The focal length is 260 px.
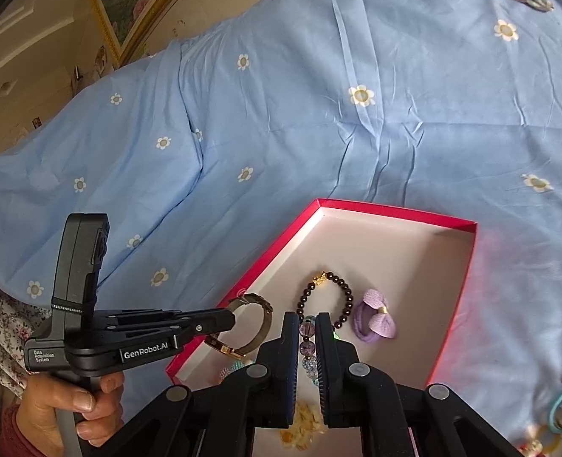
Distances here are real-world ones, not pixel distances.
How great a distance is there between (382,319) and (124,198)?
2.379 ft

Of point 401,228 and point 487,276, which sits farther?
point 401,228

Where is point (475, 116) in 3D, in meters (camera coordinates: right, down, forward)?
(0.305, -0.192, 0.308)

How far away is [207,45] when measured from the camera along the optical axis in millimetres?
627

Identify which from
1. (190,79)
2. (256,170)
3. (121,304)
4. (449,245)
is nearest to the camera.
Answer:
(449,245)

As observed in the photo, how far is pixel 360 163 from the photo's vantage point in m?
0.43

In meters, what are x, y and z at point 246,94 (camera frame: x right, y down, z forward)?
(-0.091, -0.336, 0.590)

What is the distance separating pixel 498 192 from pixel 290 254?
0.28 m

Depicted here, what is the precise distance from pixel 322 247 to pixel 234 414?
265mm

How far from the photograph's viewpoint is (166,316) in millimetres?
217

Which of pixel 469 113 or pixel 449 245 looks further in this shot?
pixel 469 113

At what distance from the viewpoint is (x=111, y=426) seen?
0.13 meters

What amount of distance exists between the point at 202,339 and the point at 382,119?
429 millimetres

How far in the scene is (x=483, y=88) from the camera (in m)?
0.29

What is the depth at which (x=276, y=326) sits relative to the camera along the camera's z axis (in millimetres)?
247

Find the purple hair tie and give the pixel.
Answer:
[373,315]

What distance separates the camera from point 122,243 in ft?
2.01

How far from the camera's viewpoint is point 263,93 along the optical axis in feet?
1.82
